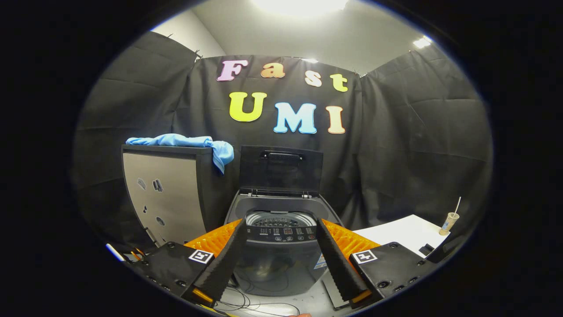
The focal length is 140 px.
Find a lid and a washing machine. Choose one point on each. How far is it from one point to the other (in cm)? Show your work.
Lid: pixel (280, 170), depth ~ 60.4 cm
Washing machine: pixel (280, 205), depth ~ 58.9 cm
Offset in the image plane ~ 17.2 cm
Depth offset = 60.4 - 58.9 = 1.5 cm
Distance = sqrt(offset in the image plane**2 + depth offset**2) = sqrt(17.2**2 + 1.5**2) = 17.3 cm
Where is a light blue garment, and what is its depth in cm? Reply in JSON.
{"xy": [170, 139], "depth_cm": 31.5}
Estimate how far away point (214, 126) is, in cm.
103.2
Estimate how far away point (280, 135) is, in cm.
113.5
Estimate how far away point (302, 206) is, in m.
0.602
